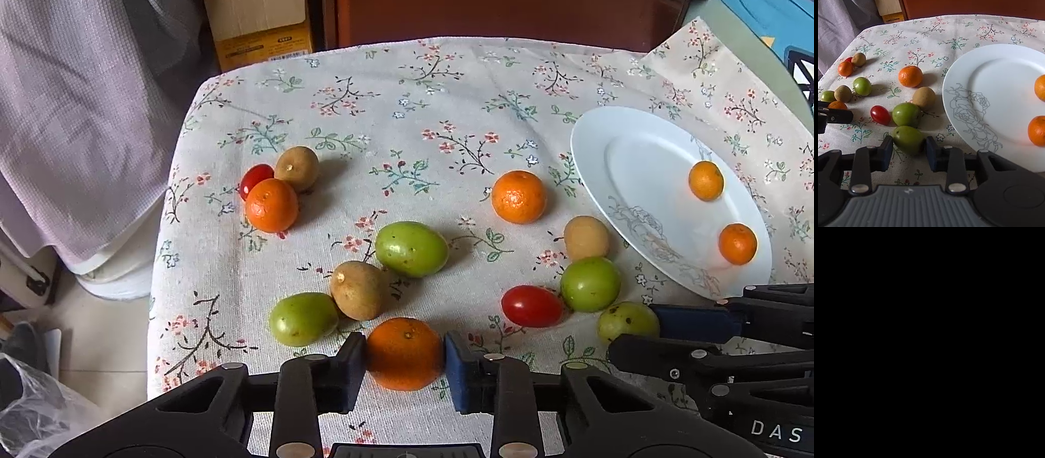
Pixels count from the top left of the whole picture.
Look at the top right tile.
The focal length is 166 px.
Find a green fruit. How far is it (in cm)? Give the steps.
Position in the image: (908, 139)
Endpoints: (892, 134), (922, 144)
Size in pixels = √((922 - 892)² + (144 - 134)²) = 32 px
Actual size ≈ 2.8 cm
Distance from the camera = focal length · actual size / size in pixels = 166 · 2.8 / 32 = 14.5 cm
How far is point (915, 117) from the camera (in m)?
0.176
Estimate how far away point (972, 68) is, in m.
0.217
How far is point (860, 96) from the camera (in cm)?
25.1
